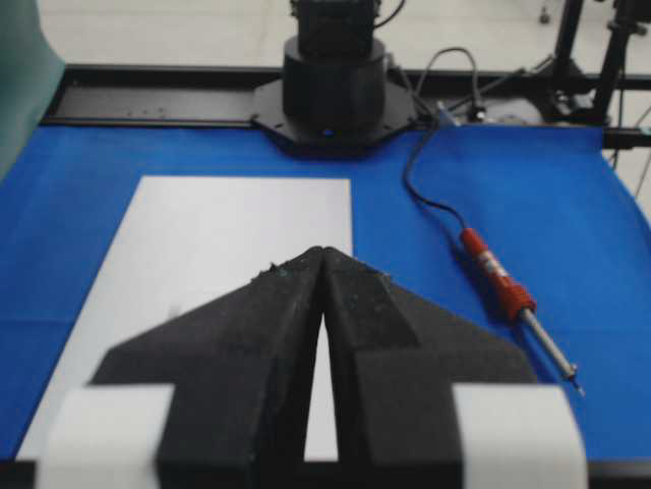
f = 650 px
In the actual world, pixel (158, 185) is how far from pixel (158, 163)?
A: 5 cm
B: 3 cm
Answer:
A
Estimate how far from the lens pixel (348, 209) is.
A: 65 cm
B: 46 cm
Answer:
A
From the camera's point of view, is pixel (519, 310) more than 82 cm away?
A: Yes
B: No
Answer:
B
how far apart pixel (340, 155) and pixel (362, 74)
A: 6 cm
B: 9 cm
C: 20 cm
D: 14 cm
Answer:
B
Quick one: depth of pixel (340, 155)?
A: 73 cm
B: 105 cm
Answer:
A
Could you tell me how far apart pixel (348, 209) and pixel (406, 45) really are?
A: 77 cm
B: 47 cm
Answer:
A
